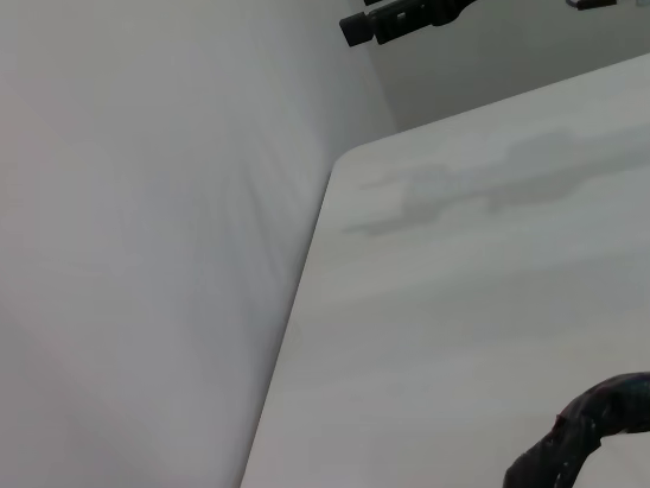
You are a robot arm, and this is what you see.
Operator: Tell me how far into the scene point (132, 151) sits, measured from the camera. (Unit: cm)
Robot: 43 centimetres.
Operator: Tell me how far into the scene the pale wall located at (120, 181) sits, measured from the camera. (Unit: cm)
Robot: 41 centimetres.
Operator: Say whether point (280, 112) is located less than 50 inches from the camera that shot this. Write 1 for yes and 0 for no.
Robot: 1
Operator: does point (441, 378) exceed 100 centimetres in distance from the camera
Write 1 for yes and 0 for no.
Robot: 0
